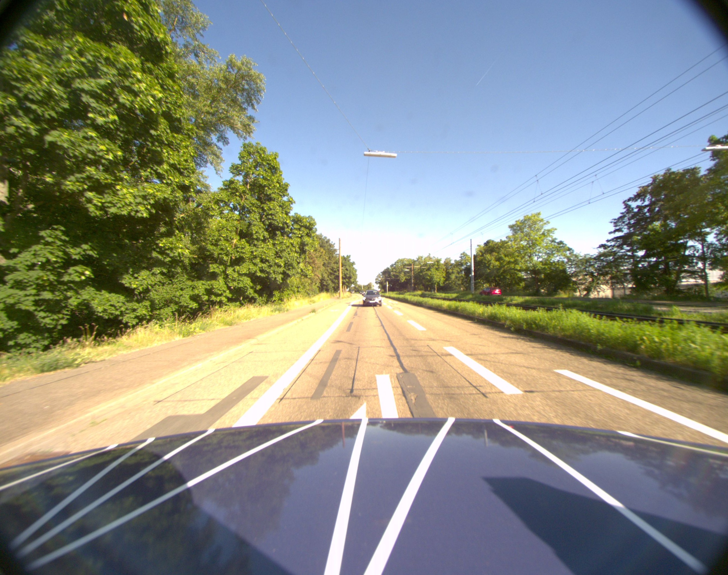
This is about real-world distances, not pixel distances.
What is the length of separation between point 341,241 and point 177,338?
42297mm

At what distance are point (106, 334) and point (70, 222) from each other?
334 inches

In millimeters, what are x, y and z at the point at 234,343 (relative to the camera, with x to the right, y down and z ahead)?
(-4220, 1723, 8259)

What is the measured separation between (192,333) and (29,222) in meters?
6.84

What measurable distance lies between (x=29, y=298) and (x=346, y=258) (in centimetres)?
4842

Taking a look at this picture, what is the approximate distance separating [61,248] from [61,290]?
4.14 feet

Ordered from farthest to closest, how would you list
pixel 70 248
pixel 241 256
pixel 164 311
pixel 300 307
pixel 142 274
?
pixel 300 307
pixel 164 311
pixel 241 256
pixel 142 274
pixel 70 248

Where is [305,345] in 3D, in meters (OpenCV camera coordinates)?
(-1.88, 1.74, 8.02)

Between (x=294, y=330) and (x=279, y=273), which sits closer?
(x=294, y=330)

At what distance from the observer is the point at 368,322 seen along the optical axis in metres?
13.0

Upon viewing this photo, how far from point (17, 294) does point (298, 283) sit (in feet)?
91.8

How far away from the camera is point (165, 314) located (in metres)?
16.1

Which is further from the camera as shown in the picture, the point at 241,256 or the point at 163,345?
the point at 241,256

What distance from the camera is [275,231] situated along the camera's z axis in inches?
752

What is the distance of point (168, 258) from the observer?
9906mm

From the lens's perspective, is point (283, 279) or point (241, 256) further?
point (283, 279)

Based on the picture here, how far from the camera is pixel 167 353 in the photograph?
7195 mm

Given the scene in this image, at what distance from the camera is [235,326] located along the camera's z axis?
1187 cm

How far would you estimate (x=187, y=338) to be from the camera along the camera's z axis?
350 inches

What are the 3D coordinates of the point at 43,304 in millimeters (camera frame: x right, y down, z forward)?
(-8397, 370, 6660)

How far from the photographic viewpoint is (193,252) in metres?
22.7

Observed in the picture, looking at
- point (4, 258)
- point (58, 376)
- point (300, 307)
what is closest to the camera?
point (58, 376)

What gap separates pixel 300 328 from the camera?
1178 cm
